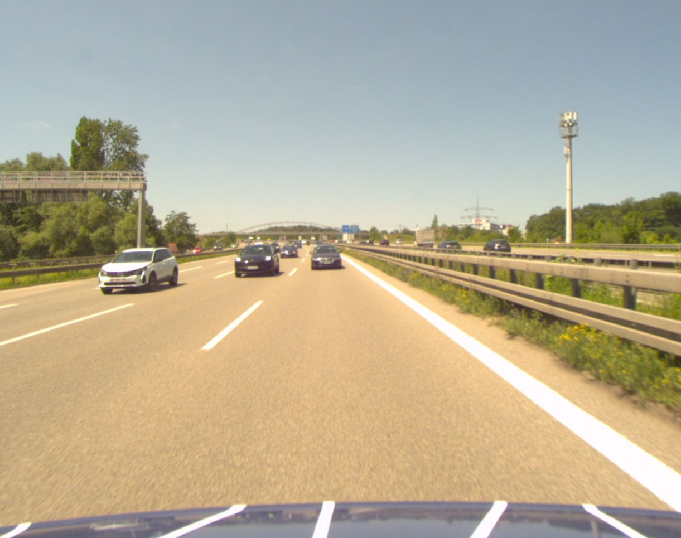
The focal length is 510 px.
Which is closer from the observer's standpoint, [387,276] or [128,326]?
[128,326]

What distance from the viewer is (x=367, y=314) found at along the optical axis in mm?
11575

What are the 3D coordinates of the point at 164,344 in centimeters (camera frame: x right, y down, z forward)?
(-310, 132, 887)

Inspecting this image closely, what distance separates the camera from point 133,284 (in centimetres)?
1774

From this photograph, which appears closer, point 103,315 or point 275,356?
point 275,356

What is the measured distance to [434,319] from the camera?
10.5m

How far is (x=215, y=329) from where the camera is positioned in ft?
33.9

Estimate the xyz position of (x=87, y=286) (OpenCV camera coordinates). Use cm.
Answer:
(-1171, 80, 2325)

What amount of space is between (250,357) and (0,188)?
4696 centimetres

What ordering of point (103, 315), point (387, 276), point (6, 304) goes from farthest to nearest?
point (387, 276) → point (6, 304) → point (103, 315)

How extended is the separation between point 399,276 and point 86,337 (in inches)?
519

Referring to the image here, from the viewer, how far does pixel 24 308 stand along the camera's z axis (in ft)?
49.8

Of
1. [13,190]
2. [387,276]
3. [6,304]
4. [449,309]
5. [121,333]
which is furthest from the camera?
[13,190]

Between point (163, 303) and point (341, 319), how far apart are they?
6.92 meters

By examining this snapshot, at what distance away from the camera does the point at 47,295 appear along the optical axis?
19258mm

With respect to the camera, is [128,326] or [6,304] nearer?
[128,326]

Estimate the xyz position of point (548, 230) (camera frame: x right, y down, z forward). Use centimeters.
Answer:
(2970, -557, 7325)

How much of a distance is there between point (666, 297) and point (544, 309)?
2.55 metres

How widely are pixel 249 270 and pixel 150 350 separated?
16328 millimetres

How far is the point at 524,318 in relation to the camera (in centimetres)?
969

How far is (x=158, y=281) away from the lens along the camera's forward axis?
18.9 meters

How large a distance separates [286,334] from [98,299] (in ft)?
33.7

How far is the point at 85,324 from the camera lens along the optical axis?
11.6 m
